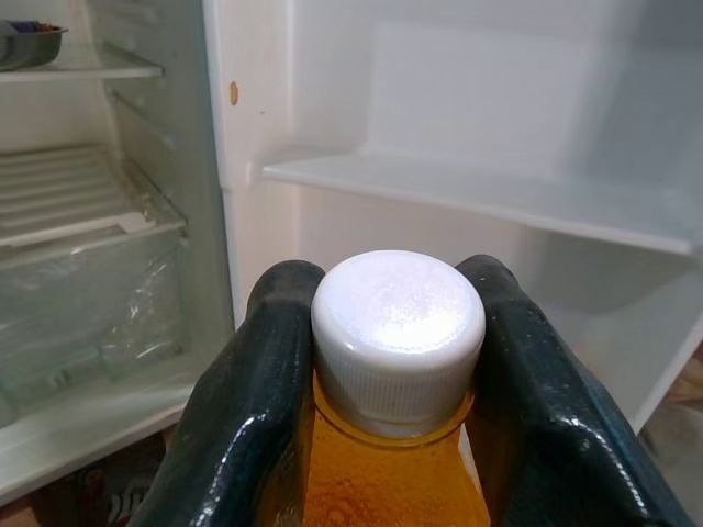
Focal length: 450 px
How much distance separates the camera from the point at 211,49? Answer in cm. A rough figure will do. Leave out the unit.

28

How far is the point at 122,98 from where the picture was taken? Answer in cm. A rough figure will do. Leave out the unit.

63

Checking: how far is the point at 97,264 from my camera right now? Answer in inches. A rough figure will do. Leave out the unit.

21

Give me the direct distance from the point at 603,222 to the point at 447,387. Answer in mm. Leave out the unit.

258

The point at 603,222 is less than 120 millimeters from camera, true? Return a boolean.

False

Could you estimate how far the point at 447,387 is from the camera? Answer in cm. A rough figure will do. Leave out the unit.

7

